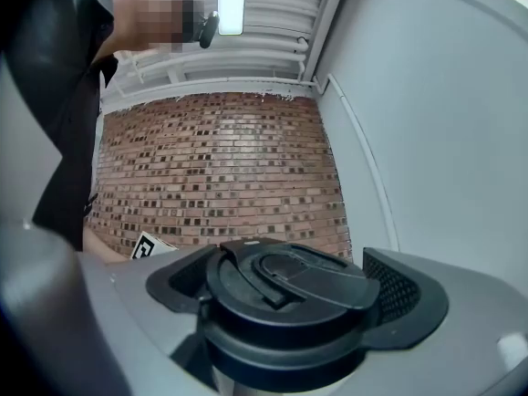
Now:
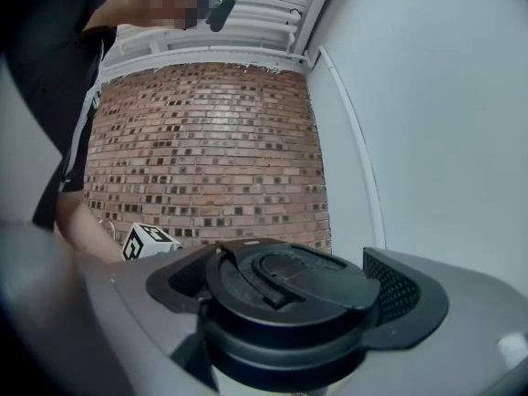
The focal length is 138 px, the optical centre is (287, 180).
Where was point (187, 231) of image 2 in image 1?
hidden
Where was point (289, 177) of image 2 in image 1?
[312, 197]
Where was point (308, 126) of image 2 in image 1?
[324, 149]
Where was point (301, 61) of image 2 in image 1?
[310, 86]
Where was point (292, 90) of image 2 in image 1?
[306, 116]
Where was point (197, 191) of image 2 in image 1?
[233, 213]
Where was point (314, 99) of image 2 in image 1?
[326, 123]
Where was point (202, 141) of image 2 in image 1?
[234, 169]
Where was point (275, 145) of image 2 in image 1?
[297, 169]
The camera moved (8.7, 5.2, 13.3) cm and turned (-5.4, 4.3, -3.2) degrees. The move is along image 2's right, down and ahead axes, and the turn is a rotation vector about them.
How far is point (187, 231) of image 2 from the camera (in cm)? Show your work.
Same point in image 1: hidden, so can't triangulate
Depth ~ 62.9 cm
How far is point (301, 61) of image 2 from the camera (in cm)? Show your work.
Same point in image 1: (310, 86)
Lens distortion: too large to triangulate
Depth ~ 127.0 cm
